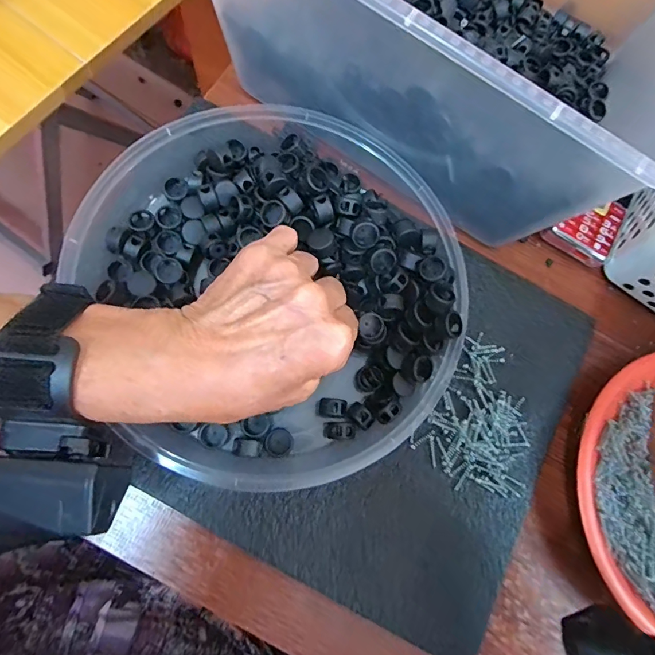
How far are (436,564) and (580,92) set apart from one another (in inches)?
13.66

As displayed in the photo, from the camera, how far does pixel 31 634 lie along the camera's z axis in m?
0.265

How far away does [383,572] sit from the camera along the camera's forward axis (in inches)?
10.21

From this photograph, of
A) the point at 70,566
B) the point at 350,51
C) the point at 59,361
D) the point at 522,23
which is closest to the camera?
the point at 59,361

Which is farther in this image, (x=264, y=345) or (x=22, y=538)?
(x=22, y=538)

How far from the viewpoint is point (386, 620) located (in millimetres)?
252

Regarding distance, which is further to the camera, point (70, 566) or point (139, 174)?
point (70, 566)

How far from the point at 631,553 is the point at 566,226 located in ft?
0.743

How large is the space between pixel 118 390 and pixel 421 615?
218 mm

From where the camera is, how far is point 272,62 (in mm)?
291

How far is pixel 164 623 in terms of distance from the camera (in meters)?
0.304

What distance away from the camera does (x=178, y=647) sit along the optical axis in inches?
11.65

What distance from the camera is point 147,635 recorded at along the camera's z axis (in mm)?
292

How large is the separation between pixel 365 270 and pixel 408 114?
9.5 centimetres

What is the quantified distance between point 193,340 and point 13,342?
0.067 metres

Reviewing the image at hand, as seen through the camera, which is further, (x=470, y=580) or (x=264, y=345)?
(x=470, y=580)

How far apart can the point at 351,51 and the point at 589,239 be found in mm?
222

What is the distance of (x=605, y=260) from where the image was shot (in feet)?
1.077

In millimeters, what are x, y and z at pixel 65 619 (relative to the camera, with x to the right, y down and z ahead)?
(-170, 189, 276)

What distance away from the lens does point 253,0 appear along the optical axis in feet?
0.818

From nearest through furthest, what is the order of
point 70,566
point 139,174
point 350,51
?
1. point 350,51
2. point 139,174
3. point 70,566

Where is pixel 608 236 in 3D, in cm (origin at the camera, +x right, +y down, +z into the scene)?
(21.4, -7.0, 32.5)

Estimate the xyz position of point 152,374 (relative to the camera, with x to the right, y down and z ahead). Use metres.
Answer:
(-0.073, 0.020, 0.178)
